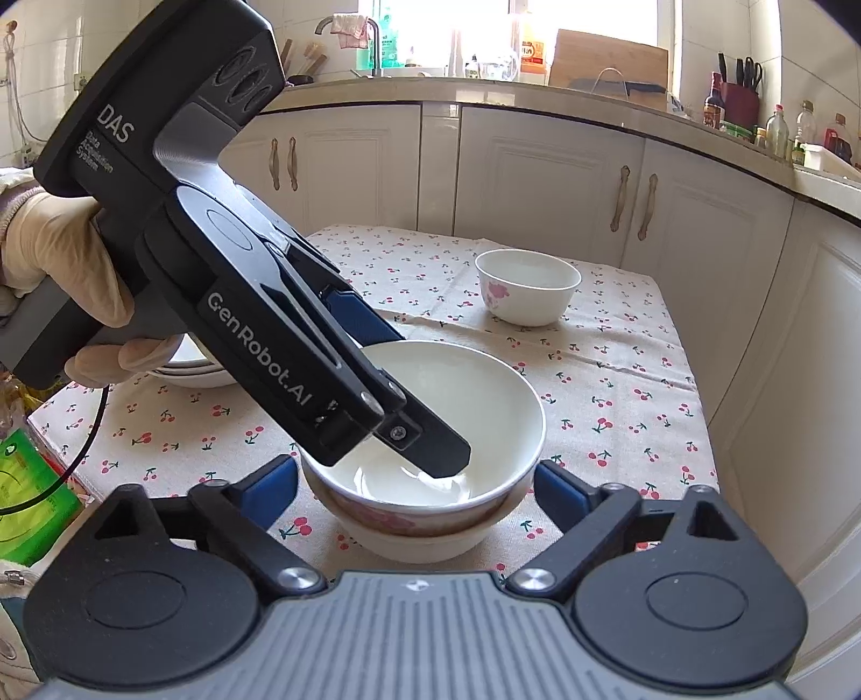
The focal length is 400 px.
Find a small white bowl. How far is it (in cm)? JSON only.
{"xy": [527, 287], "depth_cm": 34.6}
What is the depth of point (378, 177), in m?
0.85
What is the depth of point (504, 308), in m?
0.38
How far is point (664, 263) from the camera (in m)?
0.72
